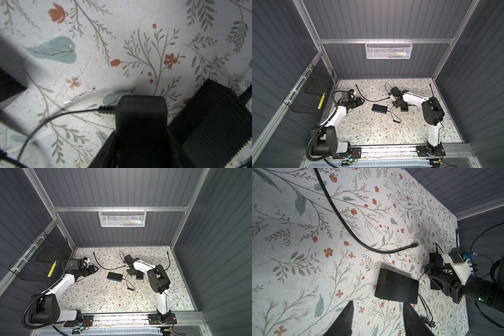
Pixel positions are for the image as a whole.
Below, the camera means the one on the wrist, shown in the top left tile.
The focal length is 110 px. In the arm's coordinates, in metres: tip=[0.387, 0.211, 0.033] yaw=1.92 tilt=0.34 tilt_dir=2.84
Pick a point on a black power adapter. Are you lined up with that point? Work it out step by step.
Black power adapter: pixel (141, 122)
Spot straight below the gripper: (140, 137)
Gap right in the picture ≈ -0.003 m
Gap up in the picture ≈ 0.023 m
Picture right, in the arm's axes = (cos(yaw), sin(yaw)) = (cos(1.92), sin(1.92)) = (-0.342, 0.940)
Picture up, in the arm's axes = (-sin(yaw), cos(yaw)) = (-0.940, -0.342)
Move = gap right × picture right + gap up × picture up = -0.003 × (-0.342, 0.940) + 0.023 × (-0.940, -0.342) = (-0.021, -0.011) m
New position = tip + move = (0.387, 0.211) + (-0.021, -0.011) = (0.366, 0.200) m
Length of the move = √((-0.021)² + (-0.011)²) = 0.024 m
Lined up (within 0.02 m)? 0.024 ≥ 0.02, so no
